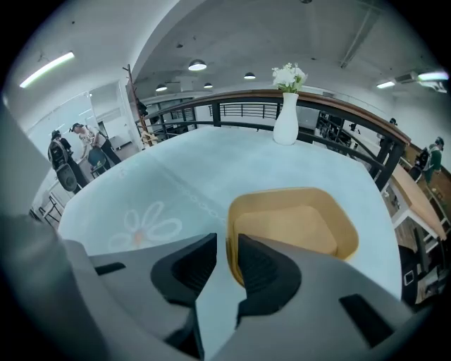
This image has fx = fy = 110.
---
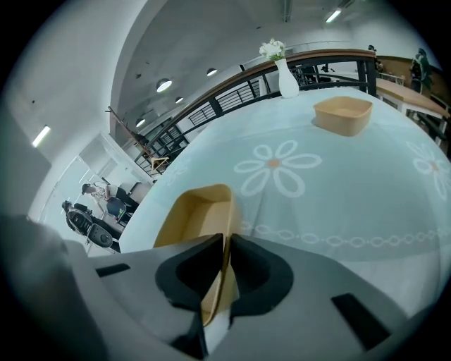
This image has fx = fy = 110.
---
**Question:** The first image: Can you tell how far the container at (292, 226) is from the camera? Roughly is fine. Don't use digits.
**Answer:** thirteen centimetres

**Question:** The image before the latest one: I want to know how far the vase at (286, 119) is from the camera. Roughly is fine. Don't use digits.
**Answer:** thirty-four centimetres

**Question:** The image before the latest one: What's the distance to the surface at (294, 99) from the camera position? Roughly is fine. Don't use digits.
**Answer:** twenty-nine centimetres

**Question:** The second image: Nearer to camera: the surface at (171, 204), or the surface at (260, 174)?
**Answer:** the surface at (260, 174)

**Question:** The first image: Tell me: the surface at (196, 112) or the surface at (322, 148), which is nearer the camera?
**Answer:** the surface at (322, 148)

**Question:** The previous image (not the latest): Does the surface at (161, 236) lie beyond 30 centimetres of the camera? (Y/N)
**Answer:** N

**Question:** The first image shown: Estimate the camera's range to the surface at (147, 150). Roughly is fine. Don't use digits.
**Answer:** forty-seven centimetres

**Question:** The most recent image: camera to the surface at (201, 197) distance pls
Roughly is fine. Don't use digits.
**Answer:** seventeen centimetres

